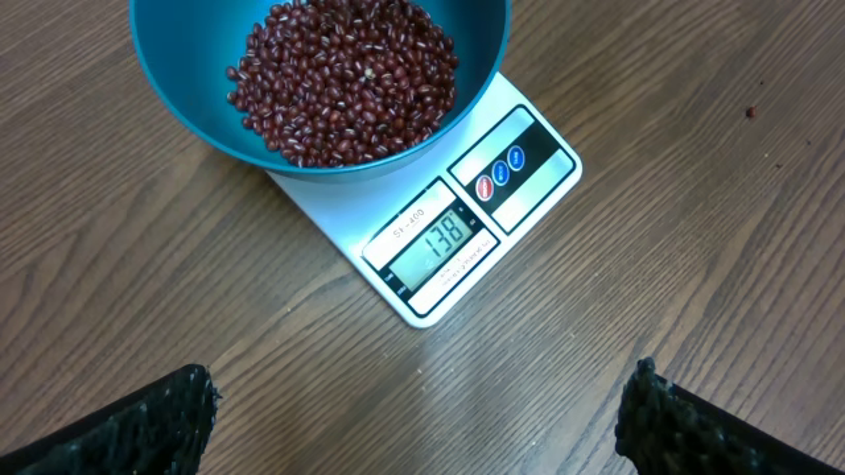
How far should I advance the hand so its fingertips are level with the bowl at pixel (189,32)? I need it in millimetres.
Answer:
167
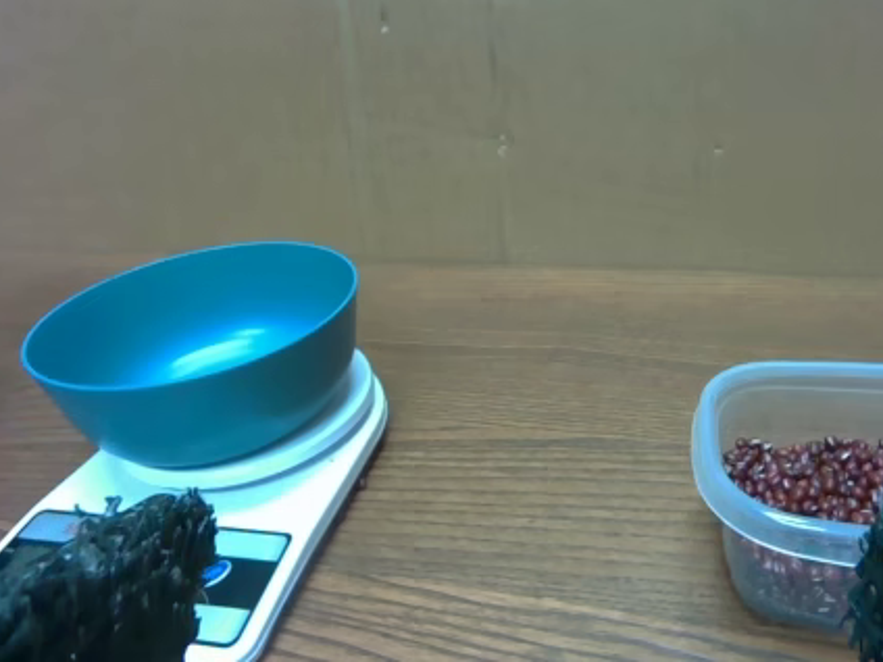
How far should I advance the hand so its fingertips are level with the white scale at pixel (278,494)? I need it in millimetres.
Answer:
194
